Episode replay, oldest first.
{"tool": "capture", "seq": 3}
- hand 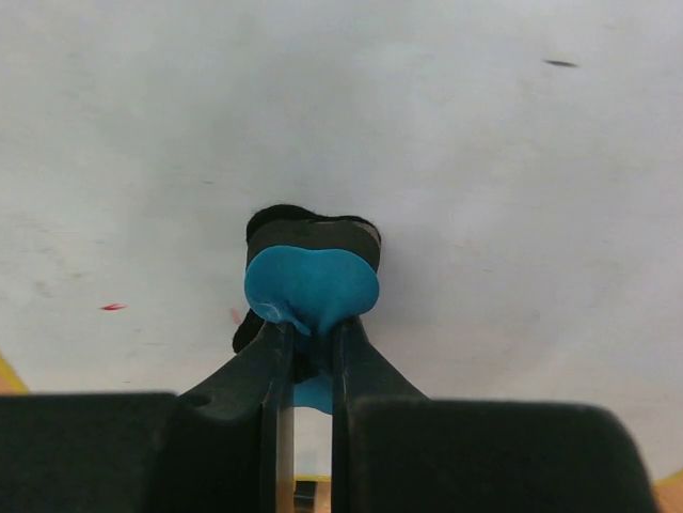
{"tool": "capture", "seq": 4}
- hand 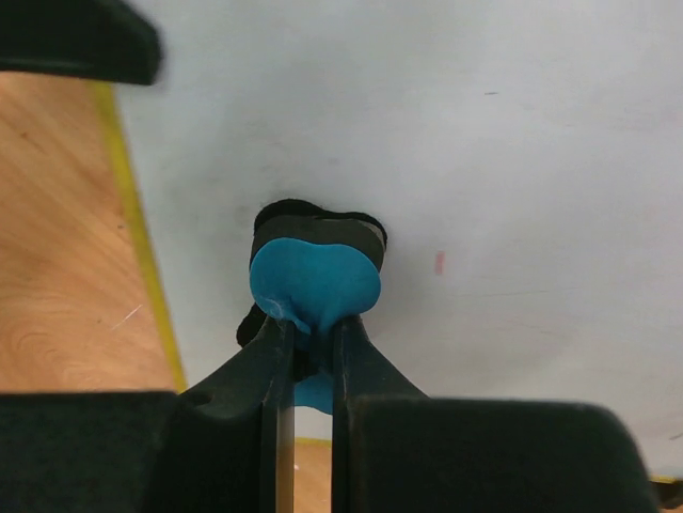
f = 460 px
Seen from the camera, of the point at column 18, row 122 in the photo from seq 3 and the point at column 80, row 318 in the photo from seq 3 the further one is the point at column 80, row 318 in the photo from seq 3.
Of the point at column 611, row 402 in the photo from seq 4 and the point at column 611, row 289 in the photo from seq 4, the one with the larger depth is the point at column 611, row 402 in the photo from seq 4.
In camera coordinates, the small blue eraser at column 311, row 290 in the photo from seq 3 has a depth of 5 in.
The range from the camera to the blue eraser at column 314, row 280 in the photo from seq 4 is 5 in.
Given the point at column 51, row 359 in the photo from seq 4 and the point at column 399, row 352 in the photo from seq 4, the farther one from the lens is the point at column 51, row 359 in the photo from seq 4.
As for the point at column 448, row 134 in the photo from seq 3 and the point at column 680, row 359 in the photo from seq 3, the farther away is the point at column 680, row 359 in the photo from seq 3.
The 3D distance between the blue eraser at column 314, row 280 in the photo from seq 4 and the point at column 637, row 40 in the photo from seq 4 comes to 4 in.
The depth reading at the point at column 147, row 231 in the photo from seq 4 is 6 in.
